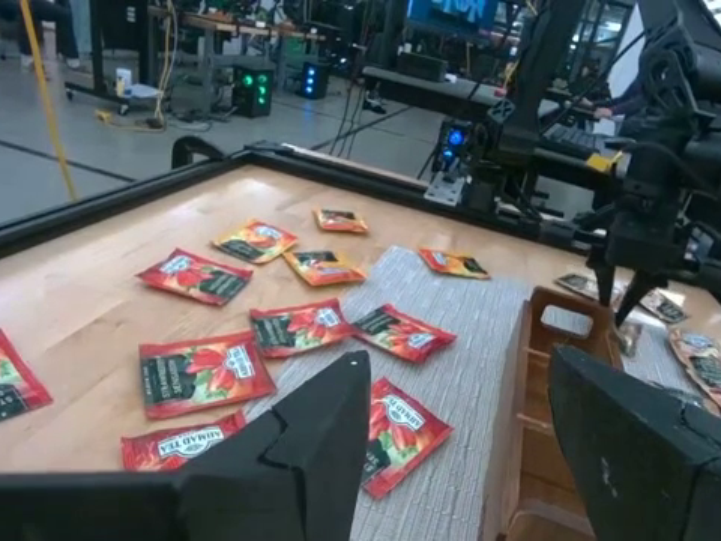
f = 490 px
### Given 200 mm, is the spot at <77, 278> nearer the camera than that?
no

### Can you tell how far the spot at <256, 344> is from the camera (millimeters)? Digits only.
362

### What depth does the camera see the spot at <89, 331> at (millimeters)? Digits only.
350

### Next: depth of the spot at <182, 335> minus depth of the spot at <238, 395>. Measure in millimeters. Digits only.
49

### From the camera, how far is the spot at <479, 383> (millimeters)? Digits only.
367

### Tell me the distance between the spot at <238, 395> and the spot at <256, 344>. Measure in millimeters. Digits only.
55

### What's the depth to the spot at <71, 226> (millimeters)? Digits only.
473

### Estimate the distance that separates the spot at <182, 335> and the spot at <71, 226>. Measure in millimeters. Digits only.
196

